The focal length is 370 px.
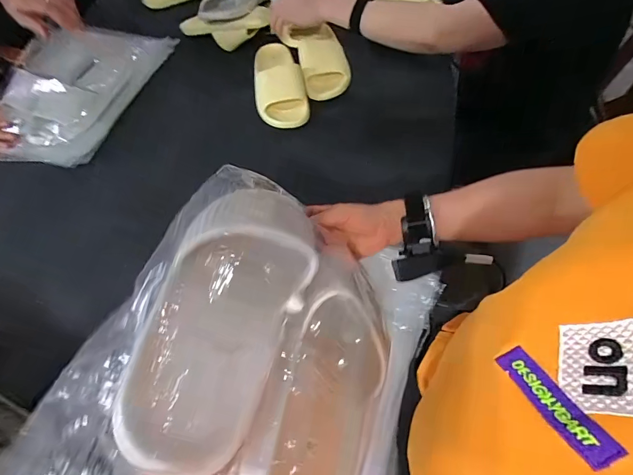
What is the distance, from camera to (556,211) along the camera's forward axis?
363 mm

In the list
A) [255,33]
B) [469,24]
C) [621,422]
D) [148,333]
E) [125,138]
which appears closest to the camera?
[621,422]

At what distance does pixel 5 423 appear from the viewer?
47.6cm

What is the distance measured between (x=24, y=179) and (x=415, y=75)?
861 mm

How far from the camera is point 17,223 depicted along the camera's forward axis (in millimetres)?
708

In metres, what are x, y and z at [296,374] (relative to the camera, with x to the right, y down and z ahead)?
(-0.015, 0.104, 0.279)

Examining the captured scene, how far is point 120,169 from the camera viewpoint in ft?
2.410

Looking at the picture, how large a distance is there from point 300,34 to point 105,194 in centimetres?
52.9

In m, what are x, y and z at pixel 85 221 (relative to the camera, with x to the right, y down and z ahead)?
(-0.449, -0.032, 0.714)

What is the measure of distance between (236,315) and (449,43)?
655 mm

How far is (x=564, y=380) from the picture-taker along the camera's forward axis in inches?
6.90

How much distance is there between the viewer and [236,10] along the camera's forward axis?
2.676ft

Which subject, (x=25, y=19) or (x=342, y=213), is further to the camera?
(x=25, y=19)

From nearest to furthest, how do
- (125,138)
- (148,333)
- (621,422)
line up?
(621,422), (148,333), (125,138)

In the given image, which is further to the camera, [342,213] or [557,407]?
[342,213]

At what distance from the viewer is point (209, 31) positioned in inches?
34.64

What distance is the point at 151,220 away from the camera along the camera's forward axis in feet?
2.343

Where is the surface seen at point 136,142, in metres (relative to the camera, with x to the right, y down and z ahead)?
(-0.370, -0.196, 0.755)

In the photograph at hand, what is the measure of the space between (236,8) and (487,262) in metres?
0.757

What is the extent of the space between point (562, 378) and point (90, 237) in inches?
30.15

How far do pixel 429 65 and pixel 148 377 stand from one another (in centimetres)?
85.1

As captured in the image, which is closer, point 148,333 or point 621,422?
point 621,422

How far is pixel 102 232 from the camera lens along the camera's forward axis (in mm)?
708
